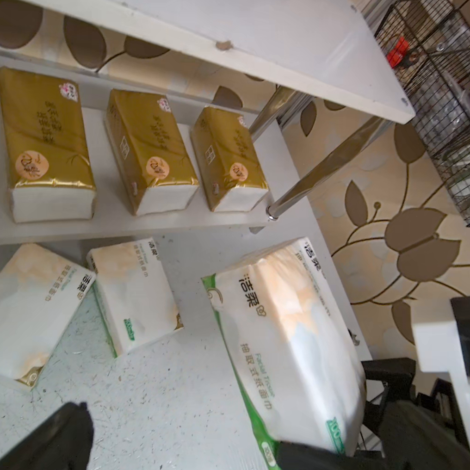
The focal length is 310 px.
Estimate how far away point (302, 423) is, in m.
0.19
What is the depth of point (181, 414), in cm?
43.4
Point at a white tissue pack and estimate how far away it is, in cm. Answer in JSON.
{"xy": [284, 331], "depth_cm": 18.7}
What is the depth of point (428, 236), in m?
0.66
